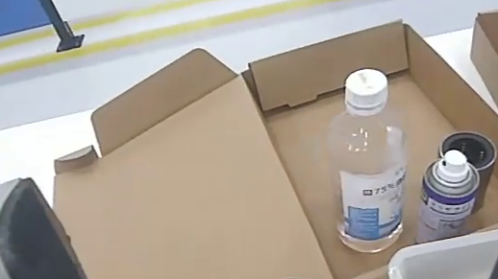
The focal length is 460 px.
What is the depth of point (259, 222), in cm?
42.2
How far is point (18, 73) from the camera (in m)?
2.321
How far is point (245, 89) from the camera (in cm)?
53.5
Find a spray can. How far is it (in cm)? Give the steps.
Location: (447, 198)
Edges: (422, 194), (474, 200)
Size in the image = sqrt((474 - 422)^2 + (200 - 194)^2) = 52 px
True size ≈ 4.1 cm
Depth = focal length * true size / size in the image = 460 * 4.1 / 52 = 36.3 cm
